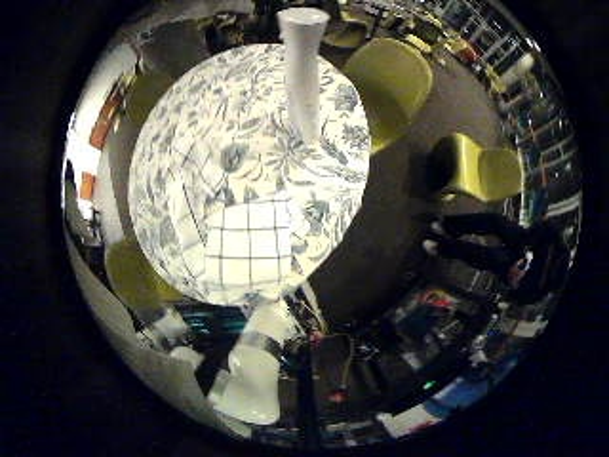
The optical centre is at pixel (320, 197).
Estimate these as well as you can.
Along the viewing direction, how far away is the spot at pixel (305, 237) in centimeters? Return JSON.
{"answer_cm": 29.8}

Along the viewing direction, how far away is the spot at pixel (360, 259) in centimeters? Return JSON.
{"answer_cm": 110.3}

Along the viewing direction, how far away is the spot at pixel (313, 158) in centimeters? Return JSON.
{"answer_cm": 32.8}

